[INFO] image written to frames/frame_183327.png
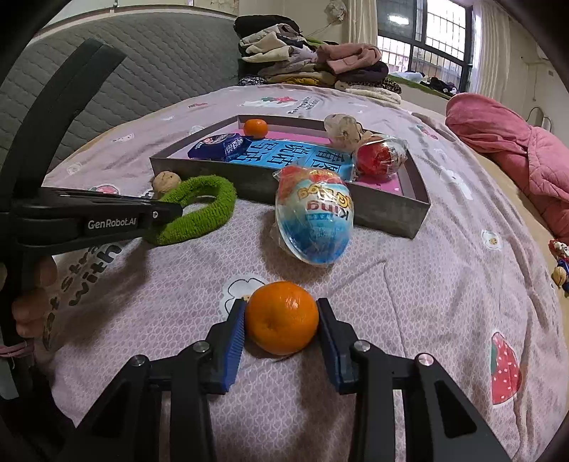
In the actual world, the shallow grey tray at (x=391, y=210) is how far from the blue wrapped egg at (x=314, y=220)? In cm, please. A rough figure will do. 8 centimeters.
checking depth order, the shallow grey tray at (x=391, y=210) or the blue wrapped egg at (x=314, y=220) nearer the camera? The blue wrapped egg.
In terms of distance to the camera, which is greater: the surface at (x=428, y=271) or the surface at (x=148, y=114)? The surface at (x=148, y=114).
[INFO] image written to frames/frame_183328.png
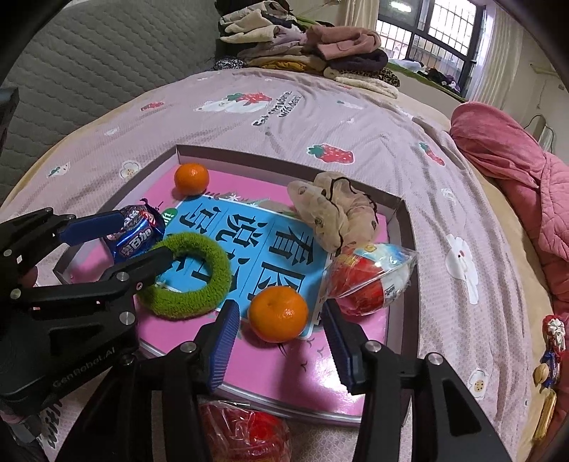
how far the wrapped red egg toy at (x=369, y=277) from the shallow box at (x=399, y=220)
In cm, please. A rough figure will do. 12 centimeters.
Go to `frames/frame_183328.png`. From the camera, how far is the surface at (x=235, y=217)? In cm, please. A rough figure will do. 21 centimeters.
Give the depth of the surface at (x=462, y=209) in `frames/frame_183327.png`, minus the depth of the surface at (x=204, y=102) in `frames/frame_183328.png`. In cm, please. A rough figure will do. -21 centimeters.
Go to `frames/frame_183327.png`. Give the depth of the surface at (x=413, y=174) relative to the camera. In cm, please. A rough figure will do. 21 centimeters.
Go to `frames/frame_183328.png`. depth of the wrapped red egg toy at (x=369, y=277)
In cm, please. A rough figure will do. 12 centimeters.
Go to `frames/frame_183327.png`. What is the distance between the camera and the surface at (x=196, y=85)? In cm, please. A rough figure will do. 80 centimeters.
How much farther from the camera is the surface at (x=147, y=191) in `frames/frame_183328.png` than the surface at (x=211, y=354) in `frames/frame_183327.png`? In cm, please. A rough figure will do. 15 centimeters.
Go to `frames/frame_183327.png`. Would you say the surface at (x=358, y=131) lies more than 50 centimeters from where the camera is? No.
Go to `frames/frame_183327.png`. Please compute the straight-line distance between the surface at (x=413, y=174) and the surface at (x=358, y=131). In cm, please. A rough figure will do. 8 centimeters.
